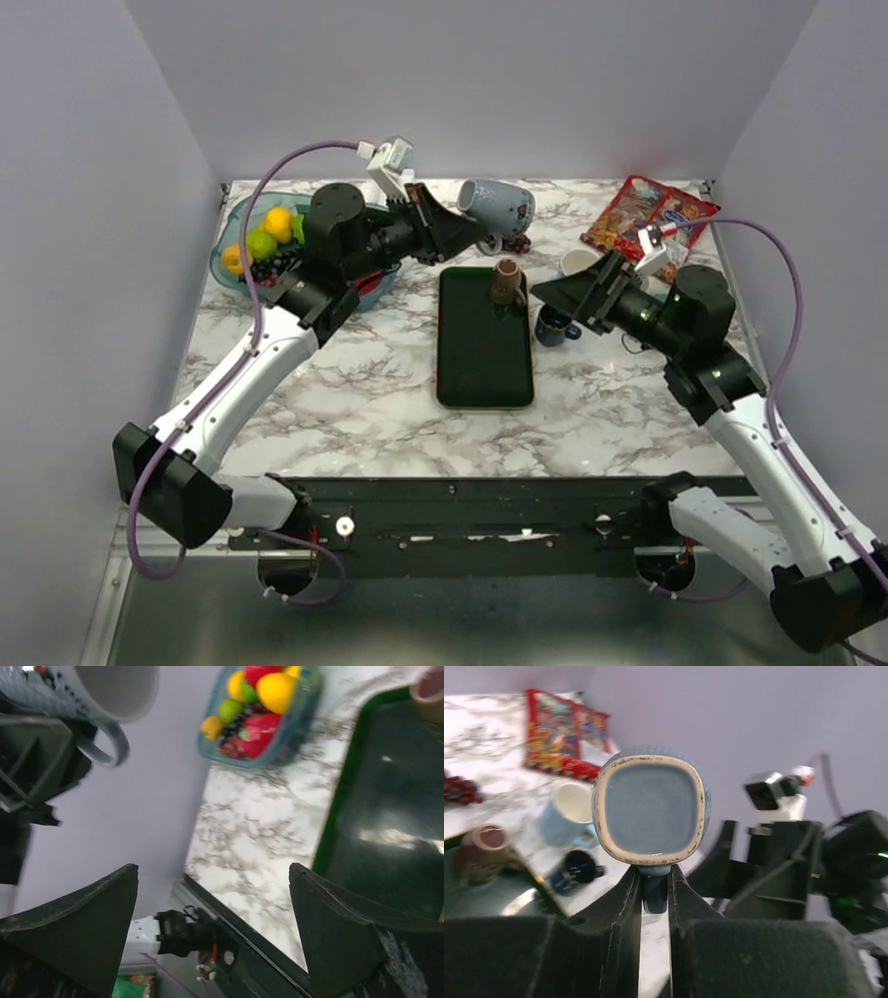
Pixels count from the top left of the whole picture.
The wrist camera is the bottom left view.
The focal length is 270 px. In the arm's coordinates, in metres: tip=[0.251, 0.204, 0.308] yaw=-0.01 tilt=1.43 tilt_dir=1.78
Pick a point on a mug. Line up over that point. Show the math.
Mug: pixel (90, 690)
Spot straight below the gripper: (436, 912)
Offset right in the picture ≈ 0.002 m
Offset up in the picture ≈ 0.085 m
Picture right, in the arm's axes = (cos(yaw), sin(yaw)) = (cos(-0.01), sin(-0.01)) = (1.000, -0.010)
Picture up, in the arm's axes = (-sin(yaw), cos(yaw)) = (0.010, 1.000)
Move = offset right × picture right + offset up × picture up = 0.002 × (1.000, -0.010) + 0.085 × (0.010, 1.000) = (0.003, 0.085) m
New position = tip + move = (0.251, 0.204) + (0.003, 0.085) = (0.254, 0.289) m
Distance to move = √(0.003² + 0.085²) = 0.085 m
Lined up before the move (within 0.02 m)? 0.085 ≥ 0.02, so no
